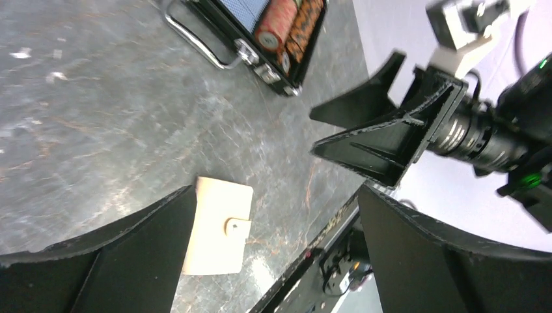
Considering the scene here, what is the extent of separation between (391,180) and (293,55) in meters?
0.239

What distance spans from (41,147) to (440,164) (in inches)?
29.81

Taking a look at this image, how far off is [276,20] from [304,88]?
0.133m

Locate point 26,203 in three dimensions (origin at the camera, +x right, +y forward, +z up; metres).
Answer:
(-0.195, 0.214, -0.035)

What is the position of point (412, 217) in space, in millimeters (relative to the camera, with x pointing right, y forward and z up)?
(46, 98, -21)

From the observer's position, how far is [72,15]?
0.238 m

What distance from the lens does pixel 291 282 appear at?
1.437 ft

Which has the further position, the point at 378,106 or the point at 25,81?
the point at 378,106

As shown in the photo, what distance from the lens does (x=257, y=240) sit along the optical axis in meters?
0.387

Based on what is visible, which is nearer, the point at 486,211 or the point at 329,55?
the point at 329,55

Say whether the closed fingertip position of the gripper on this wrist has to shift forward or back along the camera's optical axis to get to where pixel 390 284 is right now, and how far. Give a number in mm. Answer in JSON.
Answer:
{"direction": "back", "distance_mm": 42}

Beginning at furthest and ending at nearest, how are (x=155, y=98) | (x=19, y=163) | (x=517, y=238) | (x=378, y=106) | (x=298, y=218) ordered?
(x=517, y=238)
(x=298, y=218)
(x=378, y=106)
(x=155, y=98)
(x=19, y=163)

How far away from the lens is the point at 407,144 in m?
0.239

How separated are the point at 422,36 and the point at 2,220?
70.6cm

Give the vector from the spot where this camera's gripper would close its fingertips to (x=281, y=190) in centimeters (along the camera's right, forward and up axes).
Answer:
(0.3, 27.7, -3.0)

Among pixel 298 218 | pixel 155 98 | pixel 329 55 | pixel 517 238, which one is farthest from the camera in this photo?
pixel 517 238

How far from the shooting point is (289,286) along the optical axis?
0.434 metres

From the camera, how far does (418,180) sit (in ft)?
2.463

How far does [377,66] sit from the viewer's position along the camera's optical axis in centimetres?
68.0

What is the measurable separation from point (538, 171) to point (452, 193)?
498 millimetres

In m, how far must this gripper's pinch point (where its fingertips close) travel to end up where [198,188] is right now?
0.186

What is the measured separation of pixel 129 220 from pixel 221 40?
301 millimetres

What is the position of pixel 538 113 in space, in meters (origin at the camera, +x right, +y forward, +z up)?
(0.214, 0.233, 0.037)

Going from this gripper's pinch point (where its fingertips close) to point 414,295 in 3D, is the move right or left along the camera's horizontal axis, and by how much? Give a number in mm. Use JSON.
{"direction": "right", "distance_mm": 45}

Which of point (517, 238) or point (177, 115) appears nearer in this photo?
point (177, 115)

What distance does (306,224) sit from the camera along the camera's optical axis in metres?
0.469

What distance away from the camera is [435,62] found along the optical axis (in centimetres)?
25.6
